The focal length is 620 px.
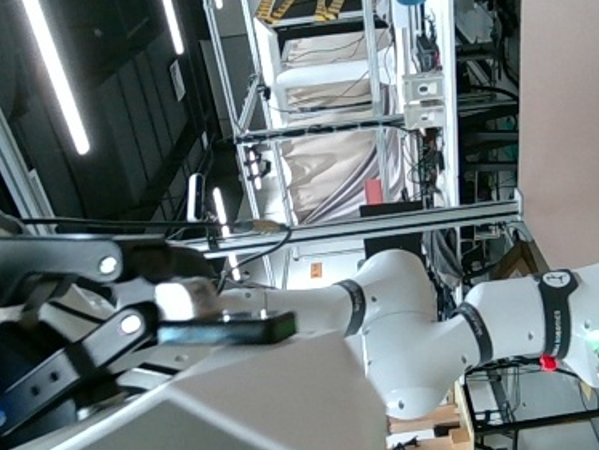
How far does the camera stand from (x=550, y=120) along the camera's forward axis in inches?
48.07

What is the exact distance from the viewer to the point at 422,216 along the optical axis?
1.62 metres

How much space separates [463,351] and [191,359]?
611 mm

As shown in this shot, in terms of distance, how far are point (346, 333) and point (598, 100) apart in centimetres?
55.5

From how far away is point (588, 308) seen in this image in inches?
30.85

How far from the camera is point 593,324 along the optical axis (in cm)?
77.8

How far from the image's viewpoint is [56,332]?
276mm

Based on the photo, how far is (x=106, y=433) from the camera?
0.523ft

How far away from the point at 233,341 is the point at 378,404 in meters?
0.06

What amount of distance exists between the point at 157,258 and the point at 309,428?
131 millimetres

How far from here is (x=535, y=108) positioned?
1308 millimetres

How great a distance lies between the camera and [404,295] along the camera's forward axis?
2.621ft

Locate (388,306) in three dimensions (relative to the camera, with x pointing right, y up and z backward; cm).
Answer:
(11.5, -10.6, -79.0)

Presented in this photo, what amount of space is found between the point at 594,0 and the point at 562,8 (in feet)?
0.51

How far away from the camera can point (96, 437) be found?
0.16m

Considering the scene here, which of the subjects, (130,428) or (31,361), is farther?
(31,361)

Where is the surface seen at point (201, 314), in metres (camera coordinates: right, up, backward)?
(-0.036, -0.034, -0.236)

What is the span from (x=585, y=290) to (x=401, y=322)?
0.26 metres

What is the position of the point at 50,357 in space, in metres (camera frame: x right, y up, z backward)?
(-0.094, -0.051, -0.247)
